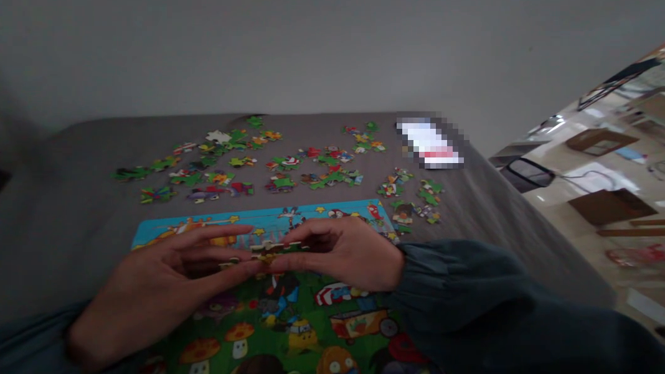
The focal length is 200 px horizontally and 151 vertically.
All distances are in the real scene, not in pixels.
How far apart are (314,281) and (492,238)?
0.255m

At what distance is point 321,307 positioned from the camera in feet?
0.635

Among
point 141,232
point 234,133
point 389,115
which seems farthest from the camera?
point 389,115

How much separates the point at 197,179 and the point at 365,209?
23.7cm

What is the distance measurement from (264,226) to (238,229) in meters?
0.064

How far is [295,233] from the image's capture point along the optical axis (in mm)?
179

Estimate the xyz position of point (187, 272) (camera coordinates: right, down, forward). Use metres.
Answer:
(-0.125, 0.099, 0.166)

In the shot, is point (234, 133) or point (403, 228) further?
point (234, 133)

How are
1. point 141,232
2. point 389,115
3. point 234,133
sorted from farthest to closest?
1. point 389,115
2. point 234,133
3. point 141,232

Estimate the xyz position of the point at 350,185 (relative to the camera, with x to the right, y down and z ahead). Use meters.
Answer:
(0.027, -0.004, 0.306)

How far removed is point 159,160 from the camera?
0.275m

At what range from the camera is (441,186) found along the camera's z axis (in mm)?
334

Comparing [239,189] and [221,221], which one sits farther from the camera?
[239,189]

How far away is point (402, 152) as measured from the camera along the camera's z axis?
37.1cm

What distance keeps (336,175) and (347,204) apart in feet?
0.219

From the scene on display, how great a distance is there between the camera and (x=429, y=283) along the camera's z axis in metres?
0.148

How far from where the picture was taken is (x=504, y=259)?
0.549 ft

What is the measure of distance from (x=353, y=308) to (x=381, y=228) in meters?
0.121

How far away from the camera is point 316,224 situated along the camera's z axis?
0.583 feet

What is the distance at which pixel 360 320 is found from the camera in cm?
19.1

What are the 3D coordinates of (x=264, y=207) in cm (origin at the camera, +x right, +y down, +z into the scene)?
(-9.1, 3.6, 26.1)

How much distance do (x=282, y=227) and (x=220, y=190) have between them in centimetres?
10.8

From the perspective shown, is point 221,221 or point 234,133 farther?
point 234,133
